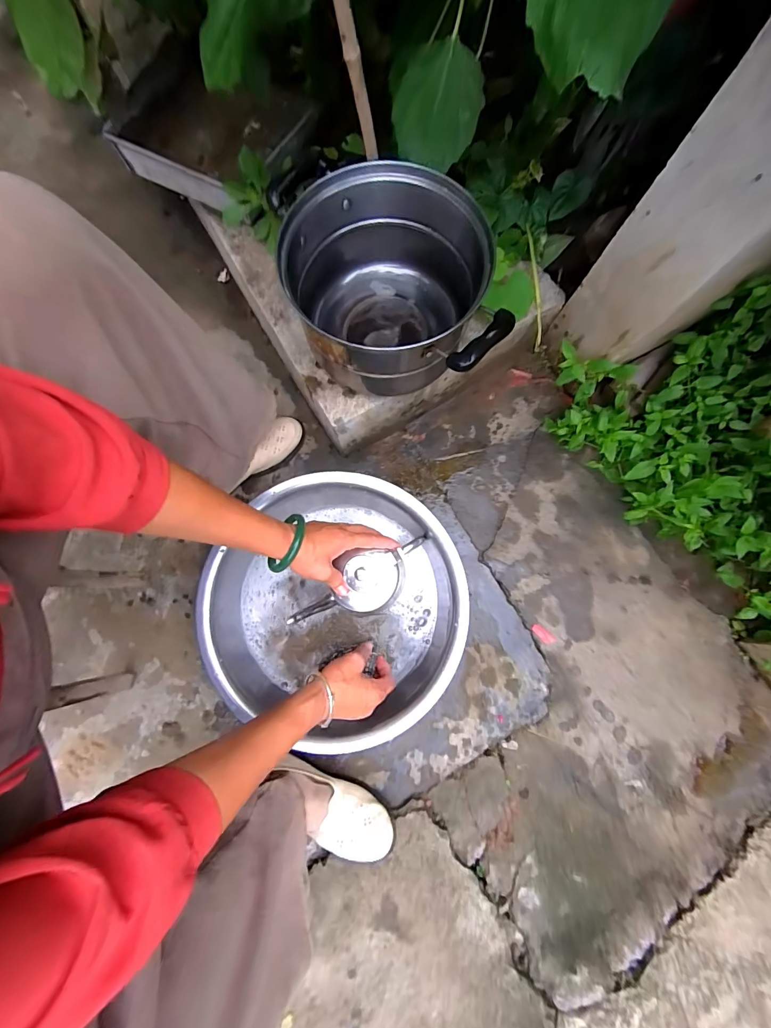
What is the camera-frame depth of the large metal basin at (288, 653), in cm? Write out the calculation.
Opposite edges: (332, 470), (330, 756)
Actual span across the view: about 43.3 cm
Span in the image = sqrt((332 - 330)^2 + (756 - 470)^2) = 286 px
Focal length: about 380 px
Depth = focal length * actual span / span in the image = 380 * 43.3 / 286 = 57.5 cm
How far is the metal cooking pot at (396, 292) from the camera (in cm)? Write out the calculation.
Opposite edges: (344, 167), (426, 386)
Actual span across the view: about 32.0 cm
Span in the image = sqrt((426 - 344)^2 + (386 - 167)^2) = 234 px
Depth = focal length * actual span / span in the image = 380 * 32.0 / 234 = 52.0 cm
